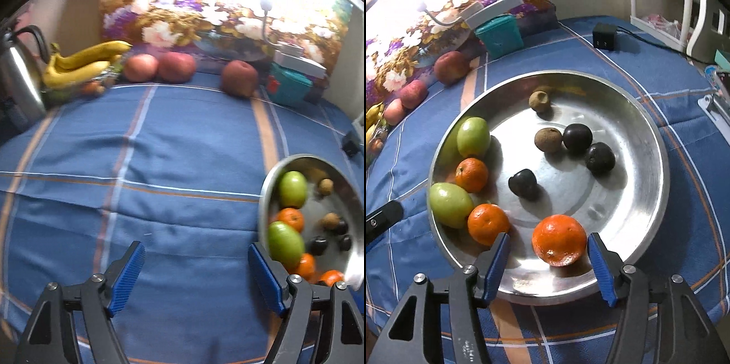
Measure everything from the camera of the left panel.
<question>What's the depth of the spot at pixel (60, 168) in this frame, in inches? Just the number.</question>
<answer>8.5</answer>
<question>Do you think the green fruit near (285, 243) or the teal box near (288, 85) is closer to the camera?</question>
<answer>green fruit</answer>
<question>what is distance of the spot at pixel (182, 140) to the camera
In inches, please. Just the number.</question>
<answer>9.4</answer>
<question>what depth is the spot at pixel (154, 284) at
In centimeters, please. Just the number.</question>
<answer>15.4</answer>
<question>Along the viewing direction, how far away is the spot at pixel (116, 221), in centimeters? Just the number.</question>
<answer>18.4</answer>
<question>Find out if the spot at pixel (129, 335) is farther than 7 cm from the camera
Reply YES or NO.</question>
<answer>YES</answer>
